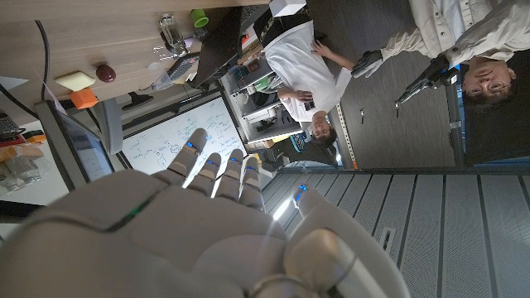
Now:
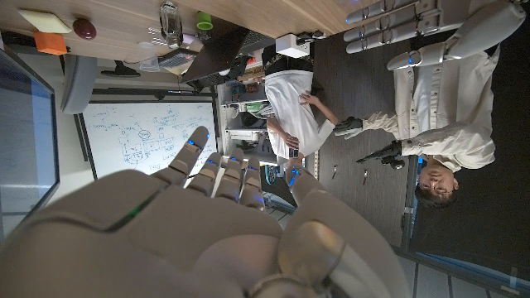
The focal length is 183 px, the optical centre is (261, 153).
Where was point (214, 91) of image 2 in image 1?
[220, 84]
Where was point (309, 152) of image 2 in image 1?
[330, 107]
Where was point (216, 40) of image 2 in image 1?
[212, 32]
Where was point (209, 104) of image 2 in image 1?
[220, 99]
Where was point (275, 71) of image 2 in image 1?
[272, 39]
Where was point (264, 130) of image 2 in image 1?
[278, 103]
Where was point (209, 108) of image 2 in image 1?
[220, 103]
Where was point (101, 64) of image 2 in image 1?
[120, 102]
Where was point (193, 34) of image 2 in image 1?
[190, 36]
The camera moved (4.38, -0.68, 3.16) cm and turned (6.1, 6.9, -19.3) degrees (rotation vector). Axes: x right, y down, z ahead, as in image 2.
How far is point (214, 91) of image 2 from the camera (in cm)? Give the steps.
Same point in image 1: (220, 84)
Lens distortion: small
Corrected for the turn = (220, 84) rotated by (-6.1, -6.9, 19.3) degrees = (221, 91)
Disparity in x = 221 − 214 = 7 px, too small to triangulate
Depth ≈ 224.3 cm
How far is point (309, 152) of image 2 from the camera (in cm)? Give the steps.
Same point in image 1: (330, 107)
Lens distortion: small
Corrected for the turn = (330, 107) rotated by (-6.1, -6.9, 19.3) degrees = (313, 149)
Disparity in x = 313 − 309 = 4 px, too small to triangulate
Depth ≈ 182.0 cm
